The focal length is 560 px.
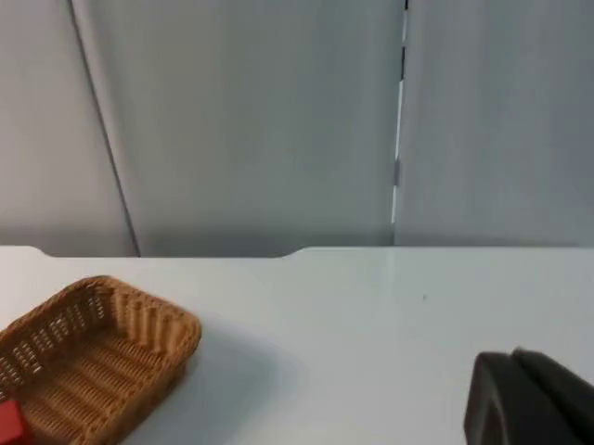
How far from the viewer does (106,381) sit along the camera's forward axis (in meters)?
0.625

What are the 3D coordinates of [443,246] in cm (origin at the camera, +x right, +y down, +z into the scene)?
(22.0, 1.1, 84.8)

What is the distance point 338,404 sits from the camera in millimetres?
595

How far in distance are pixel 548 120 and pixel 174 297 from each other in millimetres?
534

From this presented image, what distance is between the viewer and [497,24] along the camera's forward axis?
2.184ft

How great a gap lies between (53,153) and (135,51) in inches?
8.51

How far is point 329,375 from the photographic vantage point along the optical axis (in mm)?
630

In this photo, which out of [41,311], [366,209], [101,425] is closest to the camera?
[101,425]

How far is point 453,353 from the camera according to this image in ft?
2.141

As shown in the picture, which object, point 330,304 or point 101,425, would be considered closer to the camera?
point 101,425

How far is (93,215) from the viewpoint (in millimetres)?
894

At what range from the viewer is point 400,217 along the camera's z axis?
2.725ft

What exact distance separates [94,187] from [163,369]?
0.403 meters

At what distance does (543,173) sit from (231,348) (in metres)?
0.472

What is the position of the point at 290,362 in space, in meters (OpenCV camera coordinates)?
(-0.006, 0.143, 0.648)

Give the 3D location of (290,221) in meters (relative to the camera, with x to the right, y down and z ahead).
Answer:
(-0.009, -0.027, 0.858)

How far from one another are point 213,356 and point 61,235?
0.411m

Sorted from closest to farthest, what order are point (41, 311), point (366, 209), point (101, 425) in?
point (101, 425) → point (41, 311) → point (366, 209)

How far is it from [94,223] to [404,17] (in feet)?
1.825

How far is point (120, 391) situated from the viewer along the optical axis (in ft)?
2.010

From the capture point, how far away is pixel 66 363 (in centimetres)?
65.0

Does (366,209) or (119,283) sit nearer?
(119,283)

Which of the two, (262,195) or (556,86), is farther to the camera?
(262,195)
